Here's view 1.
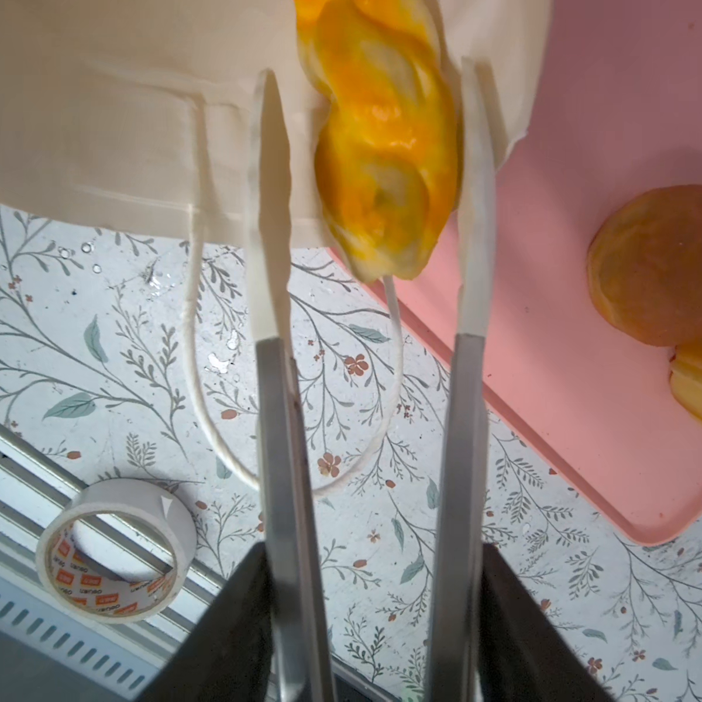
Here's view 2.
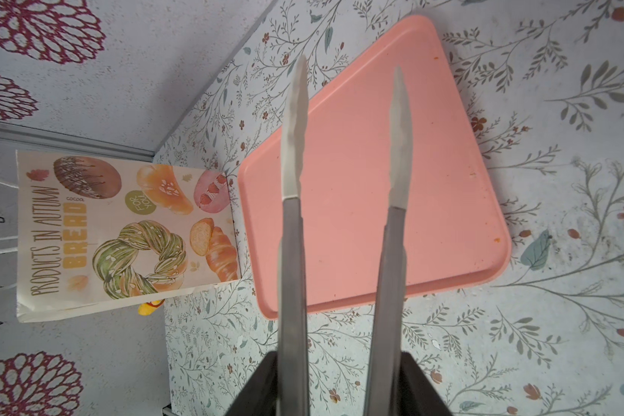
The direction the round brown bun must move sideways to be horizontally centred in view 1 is left.
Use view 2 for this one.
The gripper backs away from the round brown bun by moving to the right.
